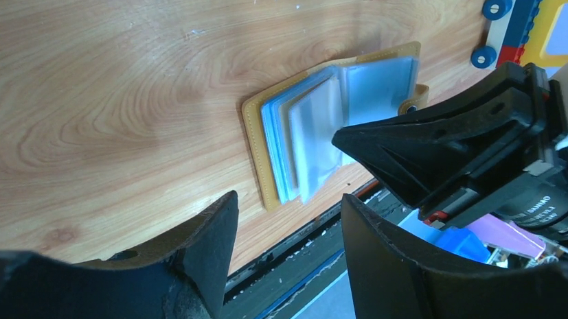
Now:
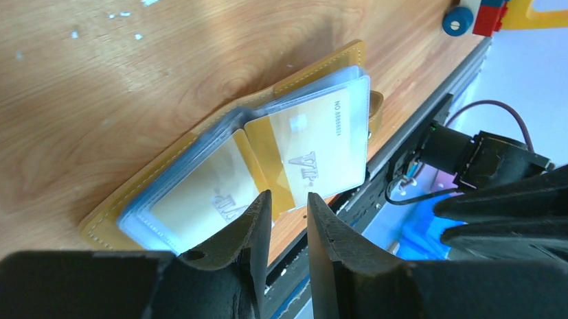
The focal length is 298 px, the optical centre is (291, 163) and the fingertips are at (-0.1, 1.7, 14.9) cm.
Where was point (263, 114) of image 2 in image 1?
[347, 71]
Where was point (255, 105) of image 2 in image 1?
[344, 66]
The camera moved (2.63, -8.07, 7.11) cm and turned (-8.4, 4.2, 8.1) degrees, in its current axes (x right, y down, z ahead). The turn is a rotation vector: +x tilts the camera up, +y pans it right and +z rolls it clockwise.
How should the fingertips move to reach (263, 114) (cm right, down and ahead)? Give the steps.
Match in image 1: (347, 71)
Lens distortion: small
Without the rotation = (347, 71) rotated by (8.4, -4.2, -8.1) degrees = (310, 16)
Parallax in y = 16 - 114 = -98 px
Pixels from centre = 16 - 163 = -147 px
Depth = (focal length * move down - pixels from centre * move ahead) / parallax = (298 * (-8.07) - (-147) * 7.11) / (-98) = (-2404.86 - (-1045.17)) / (-98) = -1359.69 / (-98) = 13.9 cm
Right of the camera = (x - centre x) * depth / focal length = (263 - 291) * 13.9 / 298 = -1.3 cm
Down from the camera = (y - centre y) * depth / focal length = (114 - 163) * 13.9 / 298 = -2.3 cm
From the fingertips = (right, down, depth) - fingertips = (-1.3, -2.3, 13.9) - (-0.1, 1.7, 14.9) = (-1.2, -4.0, -1.0) cm
If I closed now, would that point be between the fingertips? no
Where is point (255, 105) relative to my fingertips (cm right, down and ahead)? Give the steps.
Match in image 1: (344, 66)
Lens distortion: small
Without the rotation = (344, 66) rotated by (8.4, -4.2, -8.1) degrees = (306, 11)
Parallax in y = 11 - 105 = -94 px
Pixels from centre = 11 - 163 = -152 px
Depth = (focal length * move down - pixels from centre * move ahead) / parallax = (298 * (-8.07) - (-152) * 7.11) / (-94) = (-2404.86 - (-1080.72)) / (-94) = -1324.14 / (-94) = 14.1 cm
Right of the camera = (x - centre x) * depth / focal length = (255 - 291) * 14.1 / 298 = -1.7 cm
Down from the camera = (y - centre y) * depth / focal length = (105 - 163) * 14.1 / 298 = -2.7 cm
From the fingertips = (right, down, depth) - fingertips = (-1.7, -2.7, 14.1) - (-0.1, 1.7, 14.9) = (-1.6, -4.4, -0.8) cm
If I closed now, would that point be between the fingertips? no
